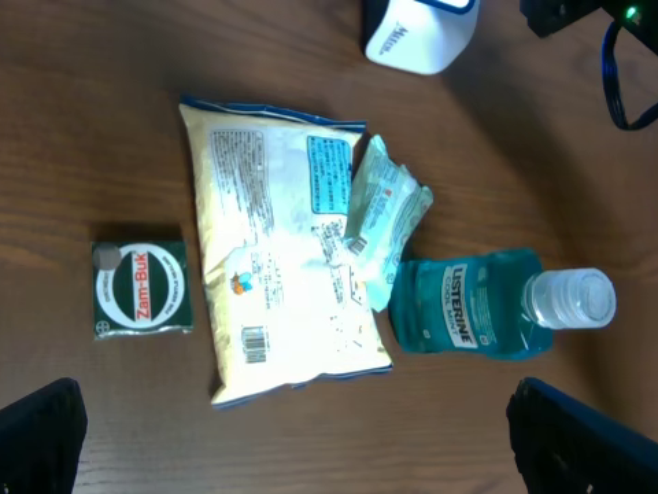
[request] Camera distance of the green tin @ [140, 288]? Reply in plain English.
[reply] About 28.2 centimeters.
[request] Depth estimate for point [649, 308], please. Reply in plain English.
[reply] 53.1 centimeters, roughly.
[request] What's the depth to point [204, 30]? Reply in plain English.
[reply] Point [204, 30] sits about 35.7 centimeters away.
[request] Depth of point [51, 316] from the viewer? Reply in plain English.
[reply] That's 27.8 centimeters.
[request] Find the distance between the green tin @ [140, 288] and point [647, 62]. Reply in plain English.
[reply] I get 68.7 centimeters.
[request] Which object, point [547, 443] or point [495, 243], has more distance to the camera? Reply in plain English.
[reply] Point [495, 243] is more distant.
